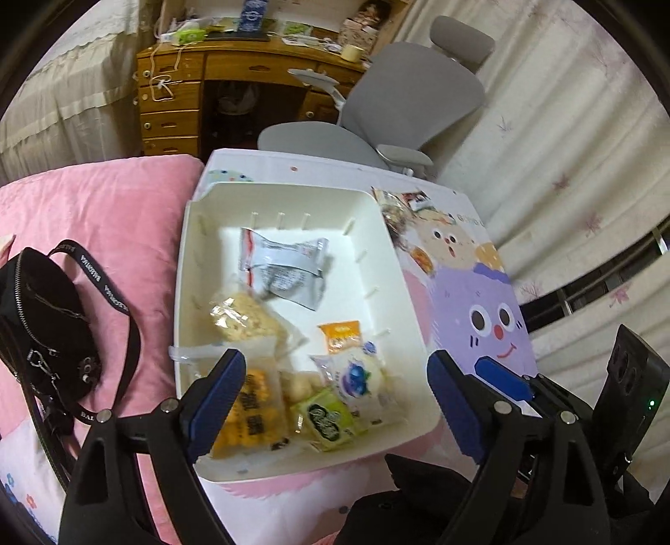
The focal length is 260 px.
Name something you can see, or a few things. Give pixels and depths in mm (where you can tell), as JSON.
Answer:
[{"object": "black shoulder bag", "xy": [38, 327]}, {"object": "pink bedding", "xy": [113, 210]}, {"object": "green pastry pack", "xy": [325, 421], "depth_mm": 219}, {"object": "grey office chair", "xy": [402, 109], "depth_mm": 728}, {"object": "silver pack", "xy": [285, 268], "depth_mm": 297}, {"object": "white plastic bin", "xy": [197, 268], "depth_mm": 292}]

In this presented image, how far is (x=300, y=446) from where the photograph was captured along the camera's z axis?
0.705ft

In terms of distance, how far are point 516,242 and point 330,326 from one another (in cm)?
51.9

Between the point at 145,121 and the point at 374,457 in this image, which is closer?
the point at 374,457

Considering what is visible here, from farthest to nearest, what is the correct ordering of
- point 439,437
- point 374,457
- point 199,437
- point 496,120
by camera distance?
point 496,120, point 439,437, point 374,457, point 199,437

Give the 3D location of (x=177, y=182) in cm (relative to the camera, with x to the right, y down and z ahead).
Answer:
(-36.9, -23.9, 49.3)

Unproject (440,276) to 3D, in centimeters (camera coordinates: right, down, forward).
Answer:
(19.6, -1.4, 44.7)

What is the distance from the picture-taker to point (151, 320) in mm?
369

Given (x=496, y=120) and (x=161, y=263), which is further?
(x=496, y=120)

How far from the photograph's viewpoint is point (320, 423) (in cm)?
21.8

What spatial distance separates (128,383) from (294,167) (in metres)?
0.491

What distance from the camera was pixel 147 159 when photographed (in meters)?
0.495

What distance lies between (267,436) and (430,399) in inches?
6.66

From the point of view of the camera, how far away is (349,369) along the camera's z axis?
0.256 m

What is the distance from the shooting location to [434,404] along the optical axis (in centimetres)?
23.6

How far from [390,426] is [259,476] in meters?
0.155

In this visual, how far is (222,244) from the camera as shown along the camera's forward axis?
336 mm

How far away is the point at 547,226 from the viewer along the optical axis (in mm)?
423
